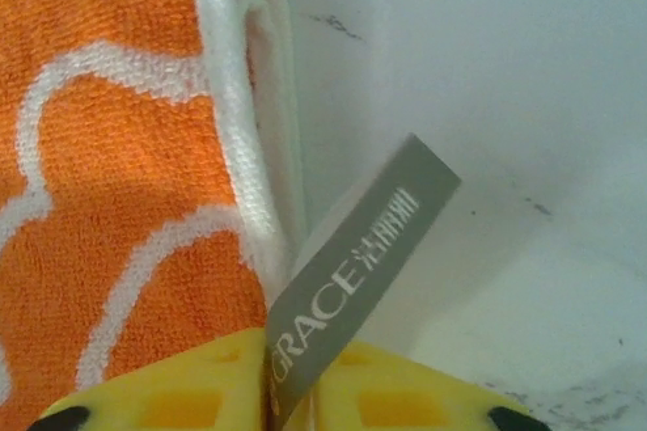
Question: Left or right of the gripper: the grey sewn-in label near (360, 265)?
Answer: right

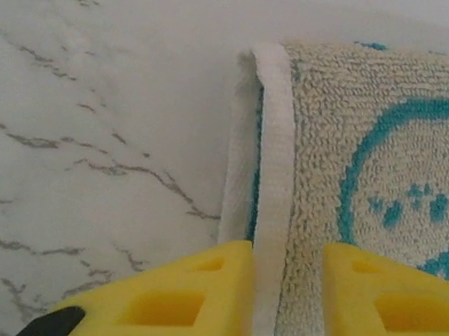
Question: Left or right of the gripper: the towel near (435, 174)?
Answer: right

